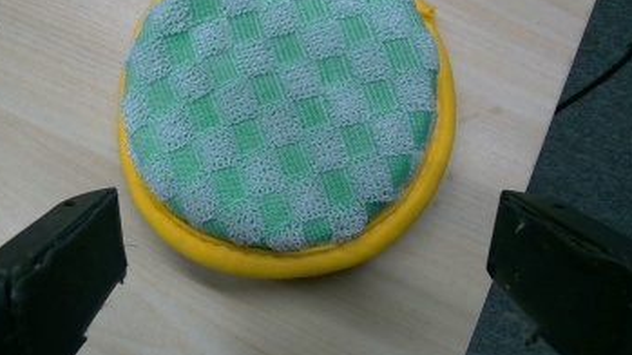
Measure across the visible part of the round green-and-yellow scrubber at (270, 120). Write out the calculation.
Real size: about 11.0 cm
Edge pixels: (120, 120), (455, 120)
Size in pixels = 455 - 120 = 335 px
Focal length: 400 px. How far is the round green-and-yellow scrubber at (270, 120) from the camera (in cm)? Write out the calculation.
Depth = focal length * real size / size in pixels = 400 * 11.0 / 335 = 13.1 cm
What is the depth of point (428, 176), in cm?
12.6
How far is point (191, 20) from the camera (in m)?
0.13
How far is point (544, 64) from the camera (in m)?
0.15
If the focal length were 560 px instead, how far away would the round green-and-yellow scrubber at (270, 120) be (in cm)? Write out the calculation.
Depth = focal length * real size / size in pixels = 560 * 11.0 / 335 = 18.4 cm
